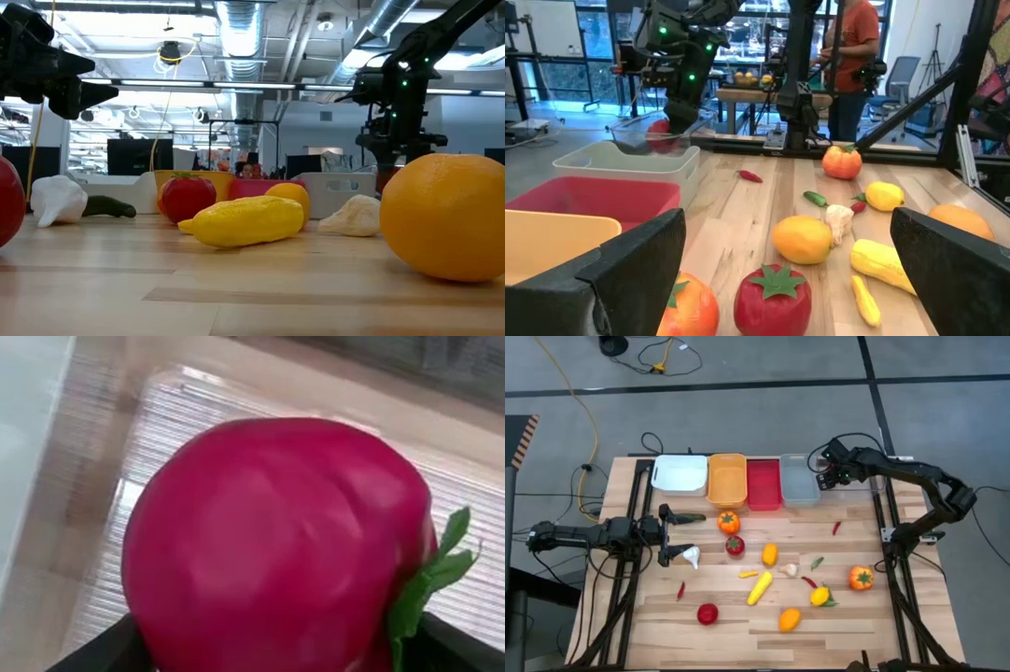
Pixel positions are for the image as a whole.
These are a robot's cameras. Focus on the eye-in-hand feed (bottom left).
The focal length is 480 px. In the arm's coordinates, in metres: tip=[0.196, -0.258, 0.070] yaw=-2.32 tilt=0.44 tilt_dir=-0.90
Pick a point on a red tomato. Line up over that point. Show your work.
Red tomato: pixel (275, 571)
Going straight down, the gripper lands at: (278, 633)
Gap right in the picture: about -0.007 m
Gap up in the picture: about 0.013 m
Picture right, in the arm's axes = (cos(yaw), sin(yaw)) = (cos(-2.32), sin(-2.32)) = (-0.681, -0.732)
Picture up, in the arm's axes = (-sin(yaw), cos(yaw)) = (0.732, -0.681)
Move = gap right * picture right + gap up * picture up = -0.007 * (-0.681, -0.732) + 0.013 * (0.732, -0.681) = (0.014, -0.004) m
Target = tip + move = (0.196, -0.258) + (0.014, -0.004) = (0.210, -0.262) m
Distance to move = sqrt(0.014^2 + (-0.004)^2) = 0.015 m
Lined up before the move (within 0.02 m)? 0.015 < 0.02, so yes
